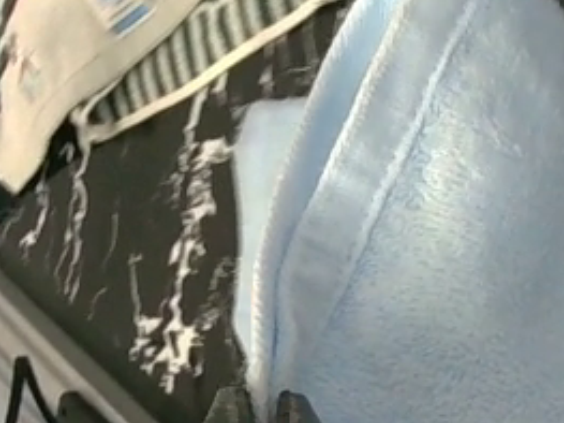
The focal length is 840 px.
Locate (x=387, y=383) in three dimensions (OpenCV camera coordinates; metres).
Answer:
(0.023, 0.037, 0.178)

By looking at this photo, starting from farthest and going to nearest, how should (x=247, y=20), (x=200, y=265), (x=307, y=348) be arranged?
1. (x=200, y=265)
2. (x=247, y=20)
3. (x=307, y=348)

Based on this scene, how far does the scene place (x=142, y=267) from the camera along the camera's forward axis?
0.531 metres

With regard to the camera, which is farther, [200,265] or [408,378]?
[200,265]

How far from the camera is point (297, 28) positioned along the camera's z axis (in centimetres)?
43.4

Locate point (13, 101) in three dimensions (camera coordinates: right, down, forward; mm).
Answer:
(-189, -76, 600)

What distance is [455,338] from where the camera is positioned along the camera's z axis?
0.186 m

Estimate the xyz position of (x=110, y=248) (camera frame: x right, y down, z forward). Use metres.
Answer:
(-0.114, 0.025, 0.558)

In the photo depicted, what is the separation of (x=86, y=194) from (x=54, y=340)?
11.6cm

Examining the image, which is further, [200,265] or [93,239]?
[93,239]

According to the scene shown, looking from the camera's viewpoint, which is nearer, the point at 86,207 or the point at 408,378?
the point at 408,378

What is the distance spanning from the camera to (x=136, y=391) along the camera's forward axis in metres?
0.534

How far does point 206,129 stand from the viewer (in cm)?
48.5

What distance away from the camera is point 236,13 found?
0.459 metres

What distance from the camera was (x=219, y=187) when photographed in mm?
476

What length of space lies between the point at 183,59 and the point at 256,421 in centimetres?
39.2

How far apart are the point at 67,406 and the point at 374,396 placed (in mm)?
452

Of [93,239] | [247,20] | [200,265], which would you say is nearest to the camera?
[247,20]

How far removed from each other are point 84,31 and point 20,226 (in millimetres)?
192

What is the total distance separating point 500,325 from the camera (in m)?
0.192

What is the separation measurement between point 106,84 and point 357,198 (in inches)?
15.10

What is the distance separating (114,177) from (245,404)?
17.21 inches

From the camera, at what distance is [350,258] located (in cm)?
17.1
